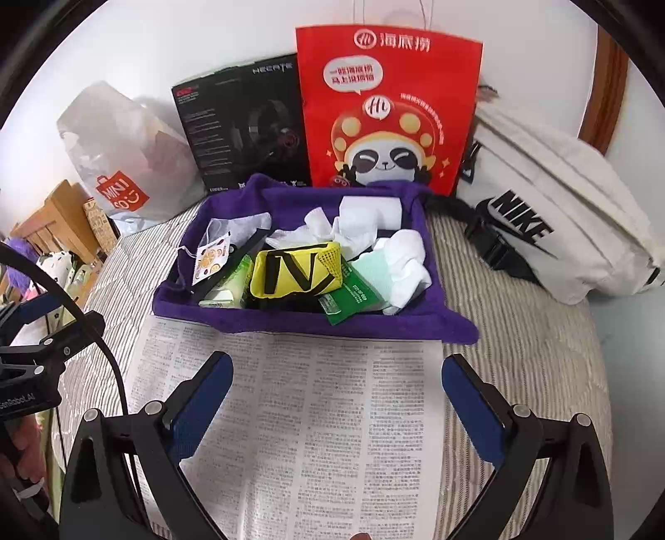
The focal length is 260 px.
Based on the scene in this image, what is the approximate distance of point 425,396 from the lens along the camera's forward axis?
22.0cm

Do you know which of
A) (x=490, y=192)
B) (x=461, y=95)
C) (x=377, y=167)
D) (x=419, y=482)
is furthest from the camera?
(x=377, y=167)

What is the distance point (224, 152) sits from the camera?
13.90 inches

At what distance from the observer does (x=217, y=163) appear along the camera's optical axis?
1.220ft

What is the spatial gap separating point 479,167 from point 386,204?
5.90 inches

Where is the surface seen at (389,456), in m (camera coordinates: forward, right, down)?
(0.192, 0.047, 0.160)

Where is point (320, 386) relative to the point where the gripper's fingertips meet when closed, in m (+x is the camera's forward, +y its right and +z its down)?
(0.106, -0.018, 0.066)

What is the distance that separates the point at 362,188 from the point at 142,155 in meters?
0.358

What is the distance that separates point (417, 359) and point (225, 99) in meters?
0.422

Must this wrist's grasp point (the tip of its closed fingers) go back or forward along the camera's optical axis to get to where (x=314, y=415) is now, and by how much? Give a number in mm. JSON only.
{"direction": "forward", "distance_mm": 89}

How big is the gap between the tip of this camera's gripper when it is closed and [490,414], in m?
0.081

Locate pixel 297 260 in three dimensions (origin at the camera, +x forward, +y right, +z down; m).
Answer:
(0.291, -0.047, -0.025)

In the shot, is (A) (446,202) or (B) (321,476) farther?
(A) (446,202)

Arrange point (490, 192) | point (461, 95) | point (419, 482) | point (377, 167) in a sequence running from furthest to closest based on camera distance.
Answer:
point (377, 167) > point (490, 192) > point (461, 95) > point (419, 482)

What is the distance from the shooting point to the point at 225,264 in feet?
0.956

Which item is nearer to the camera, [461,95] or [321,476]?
[321,476]

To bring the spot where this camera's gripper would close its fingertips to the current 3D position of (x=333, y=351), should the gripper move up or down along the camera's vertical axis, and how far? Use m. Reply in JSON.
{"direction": "down", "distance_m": 0.035}

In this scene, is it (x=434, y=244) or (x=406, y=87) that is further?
(x=434, y=244)

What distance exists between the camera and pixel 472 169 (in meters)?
0.307

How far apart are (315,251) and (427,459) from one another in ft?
0.825

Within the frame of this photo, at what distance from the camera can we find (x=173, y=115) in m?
0.332

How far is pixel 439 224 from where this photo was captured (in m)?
0.360

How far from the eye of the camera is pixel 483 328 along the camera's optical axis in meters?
0.261

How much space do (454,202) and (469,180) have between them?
0.048 metres

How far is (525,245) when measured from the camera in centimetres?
27.6

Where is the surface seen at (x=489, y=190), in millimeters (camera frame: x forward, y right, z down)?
(293, 210, -127)

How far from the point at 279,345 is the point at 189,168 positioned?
0.365 meters
